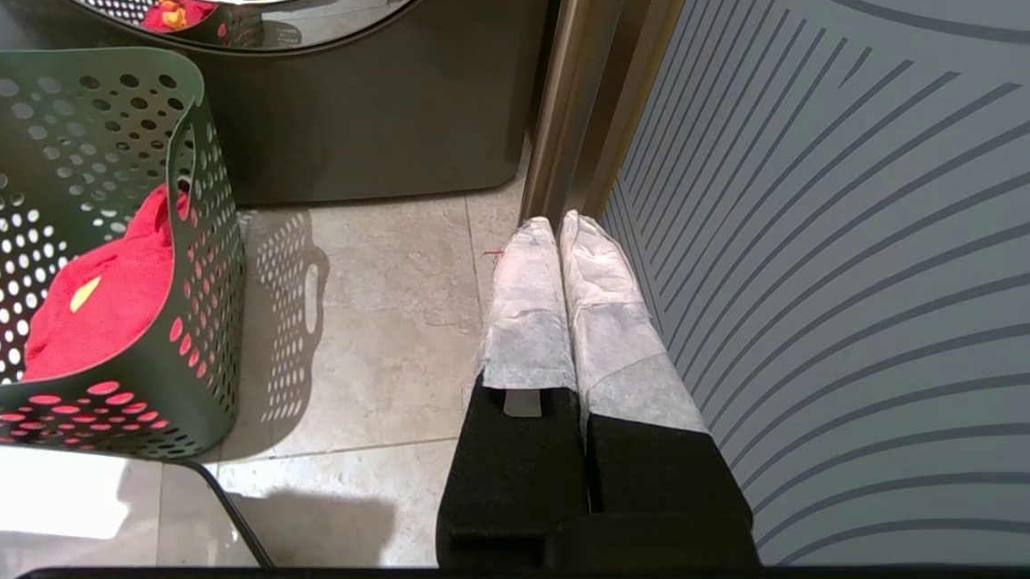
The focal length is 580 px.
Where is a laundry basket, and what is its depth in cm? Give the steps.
Position in the image: (66, 127)
Edge pixels: (88, 50), (88, 449)
Span in pixels = 449 - 50 = 399 px
True span ~ 43.5 cm
Depth = focal length * true span / span in pixels = 580 * 43.5 / 399 = 63.2 cm
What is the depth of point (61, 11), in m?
0.627
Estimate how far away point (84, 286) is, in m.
0.659
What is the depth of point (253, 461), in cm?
70.6
